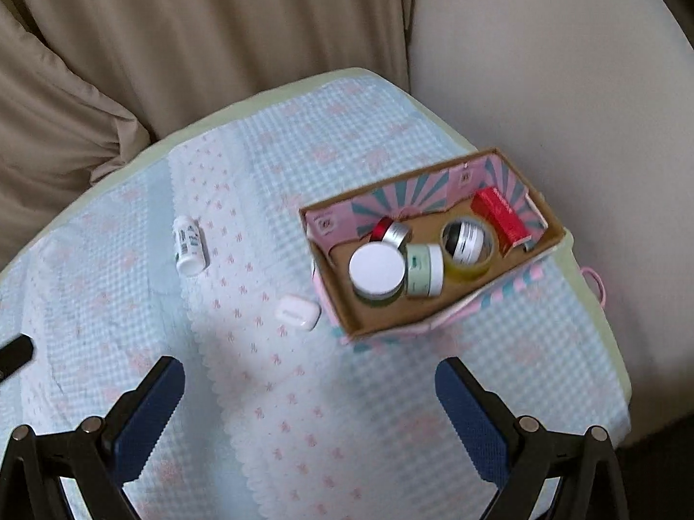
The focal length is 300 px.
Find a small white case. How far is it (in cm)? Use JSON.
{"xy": [296, 313], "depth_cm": 40.7}
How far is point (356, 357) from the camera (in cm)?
36.8
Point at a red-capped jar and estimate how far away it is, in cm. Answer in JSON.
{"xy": [390, 231], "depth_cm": 37.5}
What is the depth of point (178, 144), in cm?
65.4
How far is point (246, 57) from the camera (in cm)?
65.5
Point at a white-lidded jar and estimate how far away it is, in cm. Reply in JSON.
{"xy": [378, 267], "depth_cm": 35.2}
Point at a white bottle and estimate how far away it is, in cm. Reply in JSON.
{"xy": [188, 246], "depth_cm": 45.5}
